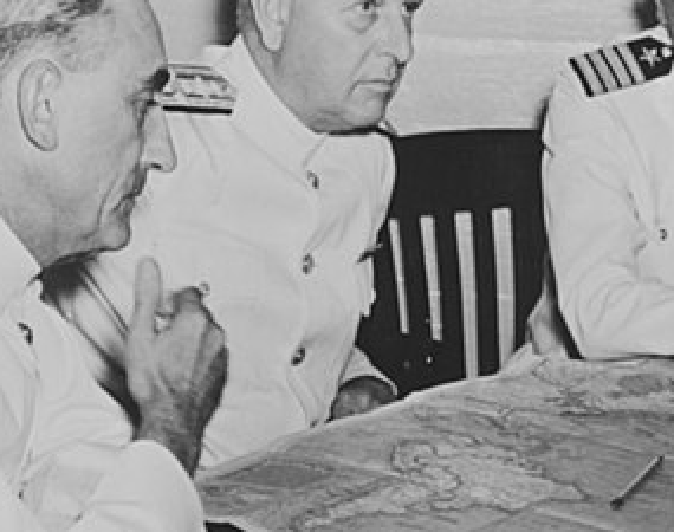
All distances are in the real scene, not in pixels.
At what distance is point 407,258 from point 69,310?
380mm

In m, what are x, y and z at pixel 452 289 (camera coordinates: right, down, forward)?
(0.13, 0.03, 2.15)

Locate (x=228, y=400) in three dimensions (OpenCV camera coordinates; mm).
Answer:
(-115, 143, 2077)

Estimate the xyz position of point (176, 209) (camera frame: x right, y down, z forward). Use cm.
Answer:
(-17, -6, 207)

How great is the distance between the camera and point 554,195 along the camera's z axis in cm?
215

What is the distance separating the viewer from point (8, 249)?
1977 millimetres

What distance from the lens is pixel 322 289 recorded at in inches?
83.6

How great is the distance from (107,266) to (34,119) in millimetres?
177

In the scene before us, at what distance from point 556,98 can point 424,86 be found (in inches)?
5.9

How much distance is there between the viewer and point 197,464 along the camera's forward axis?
202cm

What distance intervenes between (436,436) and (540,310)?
20 centimetres

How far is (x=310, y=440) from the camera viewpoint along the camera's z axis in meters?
2.08

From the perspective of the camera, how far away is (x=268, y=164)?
82.9 inches

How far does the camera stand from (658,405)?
2.11 meters

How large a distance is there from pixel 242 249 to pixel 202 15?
0.25m

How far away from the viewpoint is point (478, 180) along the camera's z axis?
2138 mm

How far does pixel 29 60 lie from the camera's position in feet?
6.48

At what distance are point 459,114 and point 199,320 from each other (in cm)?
36
